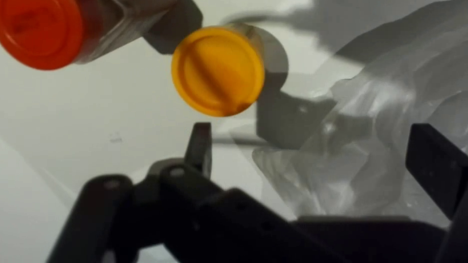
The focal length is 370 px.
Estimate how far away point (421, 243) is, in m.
0.09
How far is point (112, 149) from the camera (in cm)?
29.8
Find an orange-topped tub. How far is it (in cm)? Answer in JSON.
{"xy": [218, 71], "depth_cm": 19.7}
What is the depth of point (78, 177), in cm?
31.5
